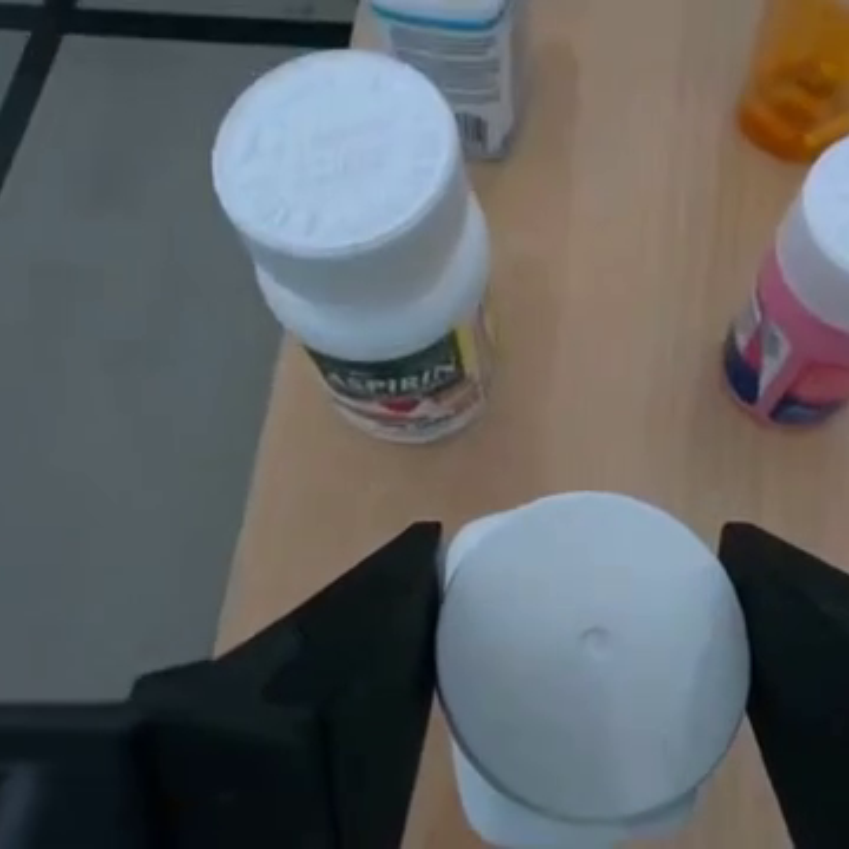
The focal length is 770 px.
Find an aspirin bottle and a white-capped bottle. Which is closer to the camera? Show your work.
Aspirin bottle: pixel (362, 237), depth ≈ 12.6 cm
White-capped bottle: pixel (588, 656), depth ≈ 8.7 cm
Compare the depths: 8.7 < 12.6
Closer to the camera: white-capped bottle
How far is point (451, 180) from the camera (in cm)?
13.0
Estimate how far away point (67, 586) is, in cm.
119.1
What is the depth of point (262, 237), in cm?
12.6
